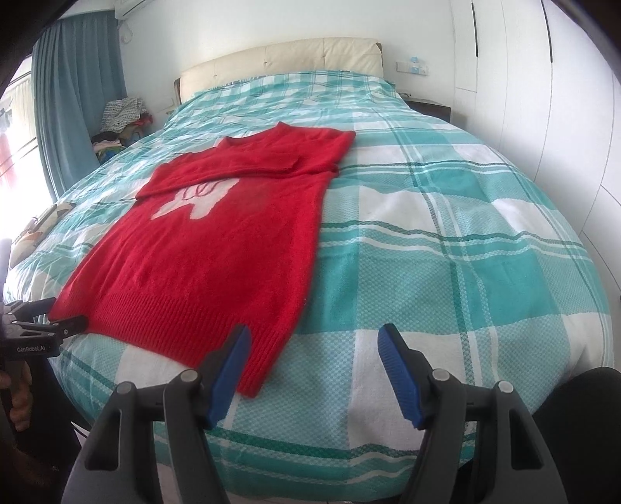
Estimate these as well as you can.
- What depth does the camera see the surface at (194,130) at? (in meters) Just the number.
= 0.86
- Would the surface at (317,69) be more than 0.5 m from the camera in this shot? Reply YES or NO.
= YES
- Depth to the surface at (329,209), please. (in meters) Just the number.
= 0.22
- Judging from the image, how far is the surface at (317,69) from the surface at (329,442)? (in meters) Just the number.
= 1.87
